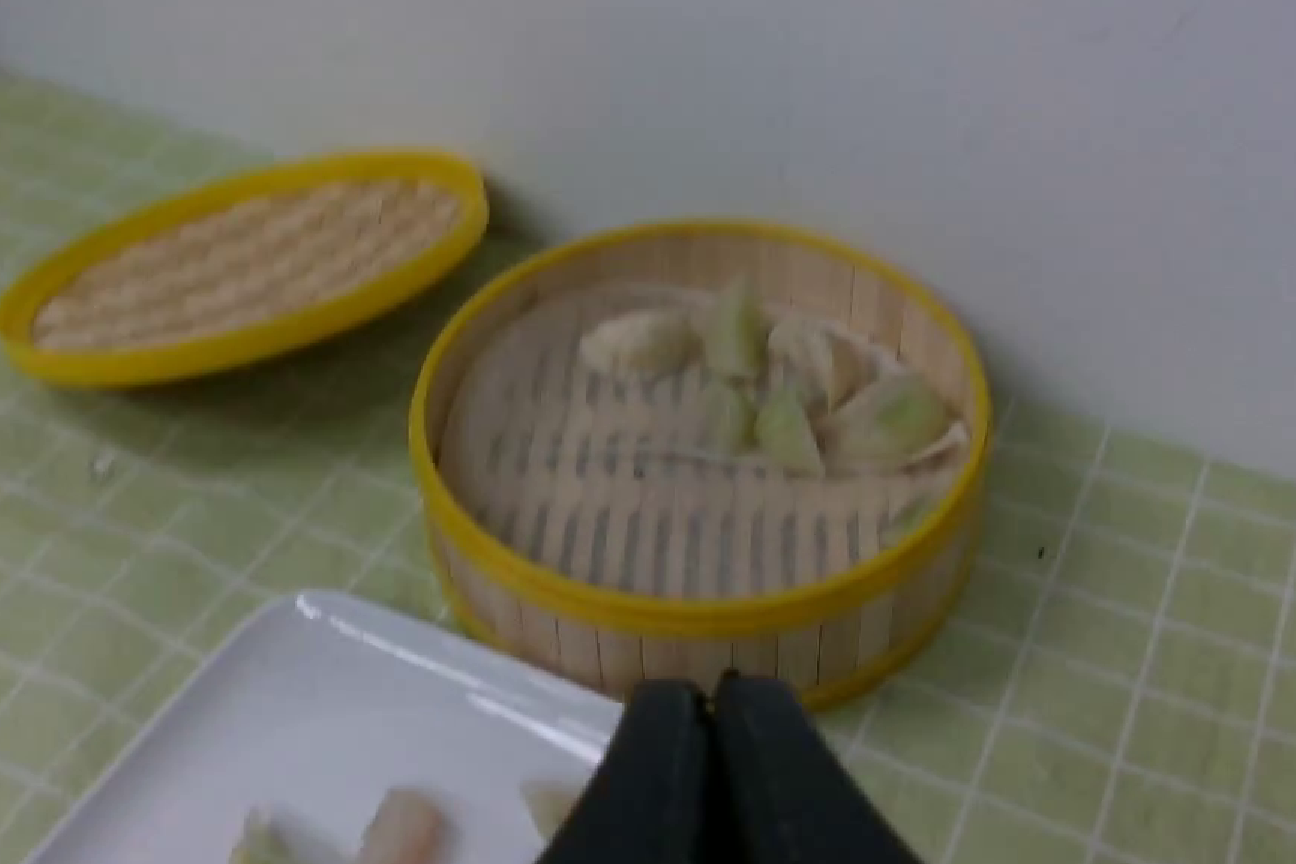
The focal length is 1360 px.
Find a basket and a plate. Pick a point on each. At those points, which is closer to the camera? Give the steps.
Basket: pixel (251, 266), depth ≈ 78.9 cm
Plate: pixel (344, 705), depth ≈ 56.4 cm
Compare the depths: 56.4 < 78.9
Closer: plate
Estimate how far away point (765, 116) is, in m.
0.676
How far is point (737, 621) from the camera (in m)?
0.516
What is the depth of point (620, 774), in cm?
9.7
